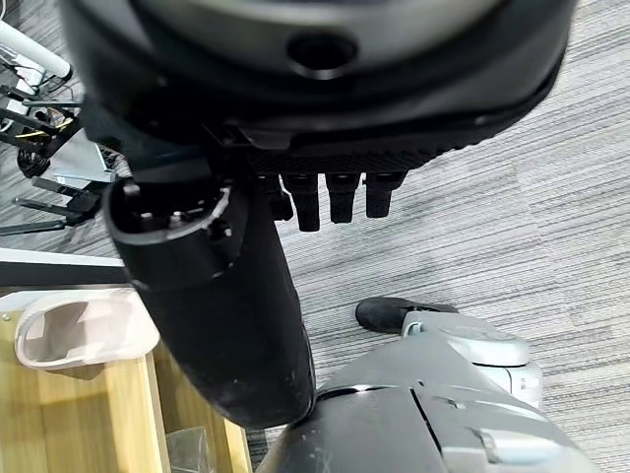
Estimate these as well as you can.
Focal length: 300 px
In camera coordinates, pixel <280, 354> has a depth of 2.9 inches.
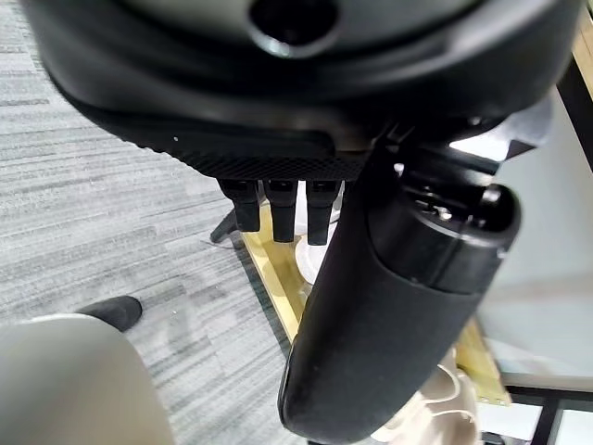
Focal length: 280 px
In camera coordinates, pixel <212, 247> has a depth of 24.9 inches.
